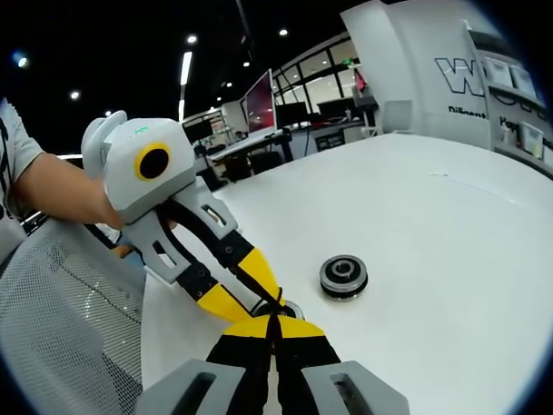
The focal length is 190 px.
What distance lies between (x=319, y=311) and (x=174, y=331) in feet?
0.467

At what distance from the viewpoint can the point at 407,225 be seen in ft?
0.671

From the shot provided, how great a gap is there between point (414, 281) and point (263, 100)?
2.394 feet

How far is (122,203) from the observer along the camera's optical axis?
99 mm

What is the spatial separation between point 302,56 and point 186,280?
4339mm

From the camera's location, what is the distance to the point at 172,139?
4.48 inches

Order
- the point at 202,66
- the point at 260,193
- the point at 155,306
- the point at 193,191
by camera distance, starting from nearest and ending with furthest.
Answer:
the point at 193,191 → the point at 155,306 → the point at 260,193 → the point at 202,66

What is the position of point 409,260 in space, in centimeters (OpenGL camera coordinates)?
(13.6, -5.1, -15.6)

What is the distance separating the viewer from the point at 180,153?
4.93 inches

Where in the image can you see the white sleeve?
(21, 143)

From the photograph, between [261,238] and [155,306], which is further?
[261,238]

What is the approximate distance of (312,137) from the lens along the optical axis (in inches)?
78.73

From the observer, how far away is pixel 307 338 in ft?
0.240

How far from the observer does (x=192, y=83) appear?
3241 mm

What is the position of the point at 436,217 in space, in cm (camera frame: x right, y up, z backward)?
(22.1, -0.9, -19.8)

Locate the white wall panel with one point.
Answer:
(467, 73)

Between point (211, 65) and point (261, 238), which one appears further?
point (211, 65)

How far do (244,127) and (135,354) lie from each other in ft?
17.018

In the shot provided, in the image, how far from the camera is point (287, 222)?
0.959ft
